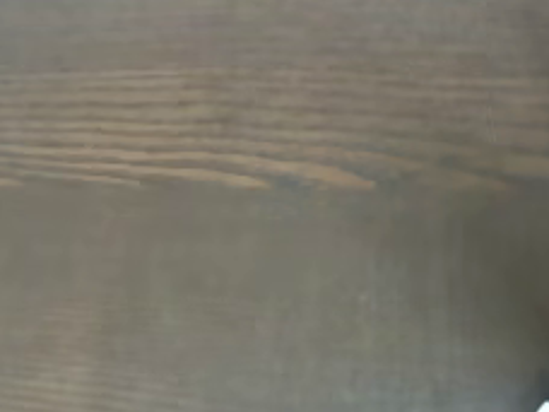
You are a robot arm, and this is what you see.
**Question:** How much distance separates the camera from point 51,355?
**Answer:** I'd estimate 43 centimetres.

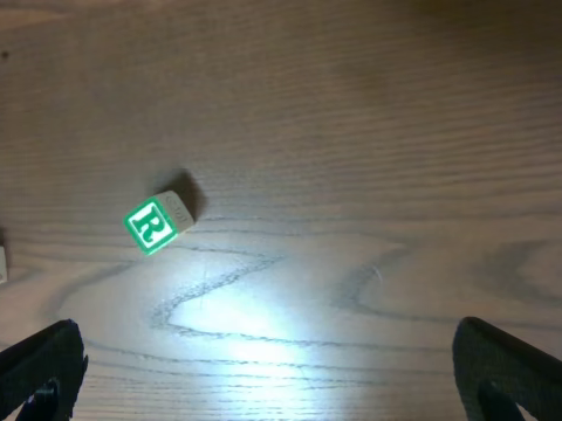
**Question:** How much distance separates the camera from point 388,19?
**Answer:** I'd estimate 23 centimetres.

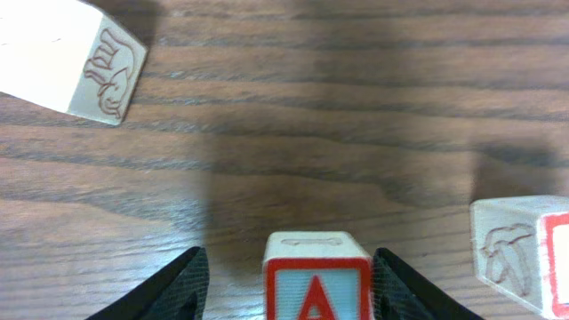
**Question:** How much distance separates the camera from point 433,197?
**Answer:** I'd estimate 11 centimetres.

